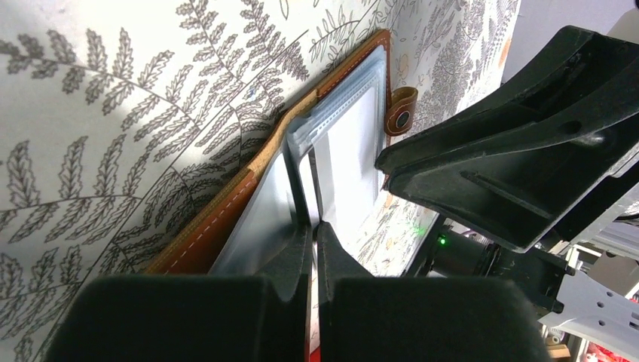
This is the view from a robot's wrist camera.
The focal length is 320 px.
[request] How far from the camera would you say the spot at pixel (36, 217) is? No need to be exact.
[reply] 7 cm
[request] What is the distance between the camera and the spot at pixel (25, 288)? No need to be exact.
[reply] 7 cm
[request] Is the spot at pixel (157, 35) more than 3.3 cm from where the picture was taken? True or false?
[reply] True
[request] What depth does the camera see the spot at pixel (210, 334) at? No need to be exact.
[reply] 3 cm
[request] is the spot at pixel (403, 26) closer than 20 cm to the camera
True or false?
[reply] True
